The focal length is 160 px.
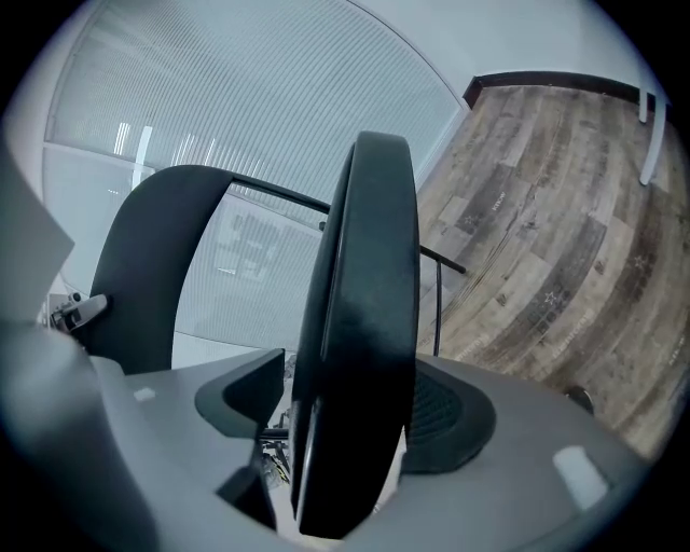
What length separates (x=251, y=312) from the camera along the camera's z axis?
3.256 feet

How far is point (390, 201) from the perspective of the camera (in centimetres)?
10.3

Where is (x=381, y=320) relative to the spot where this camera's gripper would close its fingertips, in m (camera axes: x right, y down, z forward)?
(0.027, -0.026, -0.019)

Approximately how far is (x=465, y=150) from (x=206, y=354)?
2.329m

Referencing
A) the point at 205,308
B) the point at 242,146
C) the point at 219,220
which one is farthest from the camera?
the point at 205,308

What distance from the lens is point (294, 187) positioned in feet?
2.199

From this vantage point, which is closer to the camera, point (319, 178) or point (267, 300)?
point (319, 178)

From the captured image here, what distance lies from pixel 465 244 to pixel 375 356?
2.191 ft

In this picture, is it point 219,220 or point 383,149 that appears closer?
point 383,149

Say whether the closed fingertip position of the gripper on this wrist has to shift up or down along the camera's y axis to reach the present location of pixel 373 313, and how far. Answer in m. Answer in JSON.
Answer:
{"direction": "up", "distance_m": 0.031}

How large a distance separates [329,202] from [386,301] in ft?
2.504

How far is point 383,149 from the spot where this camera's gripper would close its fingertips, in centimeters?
16.1

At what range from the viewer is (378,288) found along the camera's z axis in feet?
0.301

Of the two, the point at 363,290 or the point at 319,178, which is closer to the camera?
the point at 363,290

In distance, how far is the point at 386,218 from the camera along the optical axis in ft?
0.330

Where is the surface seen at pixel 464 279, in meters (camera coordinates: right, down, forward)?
(0.439, 0.024, 0.520)

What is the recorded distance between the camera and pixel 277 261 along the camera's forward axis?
85.8 centimetres

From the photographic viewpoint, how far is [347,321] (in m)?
0.086

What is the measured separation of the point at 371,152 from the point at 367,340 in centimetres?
13.7

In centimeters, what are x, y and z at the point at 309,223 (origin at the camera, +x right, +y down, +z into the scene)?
(-17.3, -24.8, 78.7)

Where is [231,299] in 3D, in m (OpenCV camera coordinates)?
(-0.704, 0.162, 0.888)

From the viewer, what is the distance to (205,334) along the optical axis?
0.977 m

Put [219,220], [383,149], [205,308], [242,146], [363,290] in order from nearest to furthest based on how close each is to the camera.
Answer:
[363,290] → [383,149] → [242,146] → [219,220] → [205,308]

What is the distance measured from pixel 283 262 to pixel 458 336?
0.883 meters

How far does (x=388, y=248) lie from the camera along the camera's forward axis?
9.7 cm

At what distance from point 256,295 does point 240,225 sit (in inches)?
17.59

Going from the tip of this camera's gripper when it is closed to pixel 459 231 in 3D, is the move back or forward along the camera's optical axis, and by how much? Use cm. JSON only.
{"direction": "forward", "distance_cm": 47.0}
